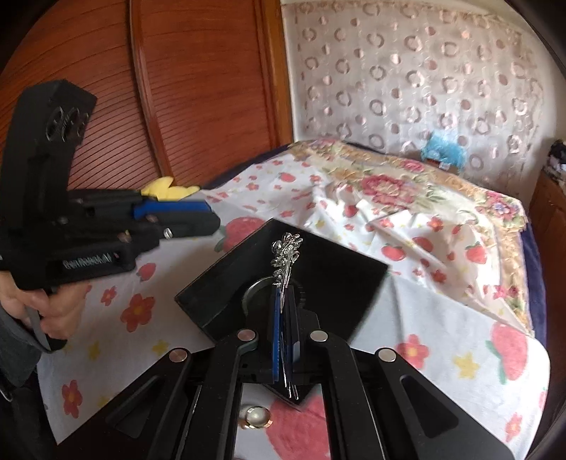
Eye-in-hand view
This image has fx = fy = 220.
[request] I'd like to know the distance between point column 465, row 189 and point column 283, row 258. In m, please.
[reply] around 1.171 m
[request] Please tell me the depth of point column 354, row 262 as seen from the camera. In m, please.
[reply] around 0.175 m
[request] Point column 354, row 262 from point column 278, row 193, distance? In m, please.
[reply] around 0.695 m
